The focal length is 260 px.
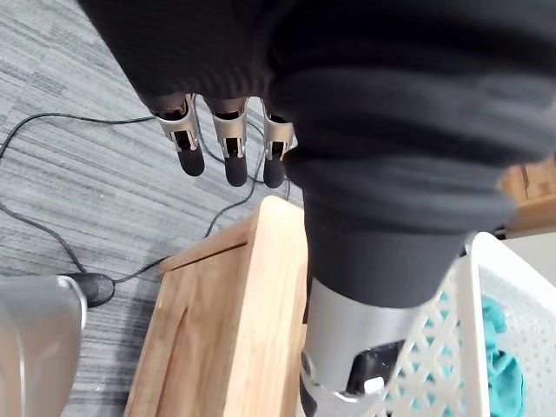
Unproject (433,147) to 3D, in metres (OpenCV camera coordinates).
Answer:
(0.026, -0.012, 0.045)

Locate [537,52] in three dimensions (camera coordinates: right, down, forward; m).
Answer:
(0.037, -0.024, 0.038)

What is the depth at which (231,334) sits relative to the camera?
23.4 centimetres

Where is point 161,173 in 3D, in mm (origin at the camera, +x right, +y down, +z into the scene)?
(-319, -111, 677)

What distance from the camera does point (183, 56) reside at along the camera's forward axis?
0.214ft

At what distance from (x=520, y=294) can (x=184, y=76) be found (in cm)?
37.7

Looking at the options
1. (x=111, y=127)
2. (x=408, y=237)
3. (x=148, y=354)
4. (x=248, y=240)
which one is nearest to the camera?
(x=408, y=237)

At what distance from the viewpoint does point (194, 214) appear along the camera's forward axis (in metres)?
0.70

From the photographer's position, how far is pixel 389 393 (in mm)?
171

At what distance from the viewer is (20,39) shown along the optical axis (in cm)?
56.9

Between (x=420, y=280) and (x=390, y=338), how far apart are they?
0.055 ft

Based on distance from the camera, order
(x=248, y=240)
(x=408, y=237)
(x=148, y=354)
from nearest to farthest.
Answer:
(x=408, y=237) → (x=248, y=240) → (x=148, y=354)

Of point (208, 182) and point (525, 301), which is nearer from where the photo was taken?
point (525, 301)

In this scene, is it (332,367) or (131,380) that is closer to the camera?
(332,367)

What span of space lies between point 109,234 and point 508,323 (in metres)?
0.71

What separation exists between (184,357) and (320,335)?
1.083 feet

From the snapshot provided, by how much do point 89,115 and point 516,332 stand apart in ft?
2.87

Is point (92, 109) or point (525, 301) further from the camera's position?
point (92, 109)

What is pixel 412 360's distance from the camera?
16.6cm

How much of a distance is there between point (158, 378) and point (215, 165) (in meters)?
0.54

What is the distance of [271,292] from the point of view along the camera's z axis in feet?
0.80

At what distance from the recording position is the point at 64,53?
0.61m

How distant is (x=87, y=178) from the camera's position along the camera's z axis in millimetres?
586
